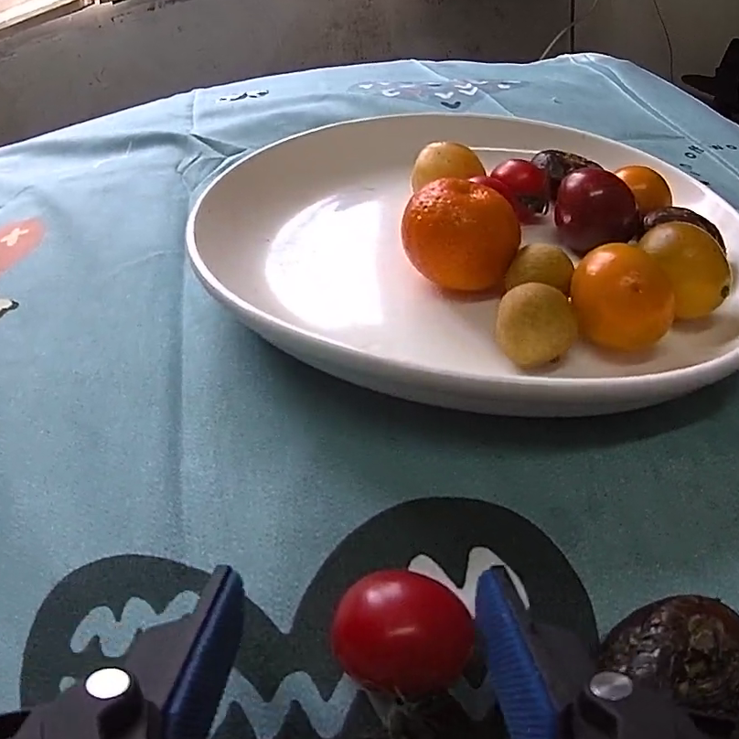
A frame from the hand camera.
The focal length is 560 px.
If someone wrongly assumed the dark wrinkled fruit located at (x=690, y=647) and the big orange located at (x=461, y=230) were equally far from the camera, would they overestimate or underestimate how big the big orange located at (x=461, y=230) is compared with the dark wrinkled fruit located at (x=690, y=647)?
underestimate

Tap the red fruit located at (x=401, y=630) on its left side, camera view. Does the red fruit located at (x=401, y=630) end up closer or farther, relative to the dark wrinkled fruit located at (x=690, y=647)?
closer

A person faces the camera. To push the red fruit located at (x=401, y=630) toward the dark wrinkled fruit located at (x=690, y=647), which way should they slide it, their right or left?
left

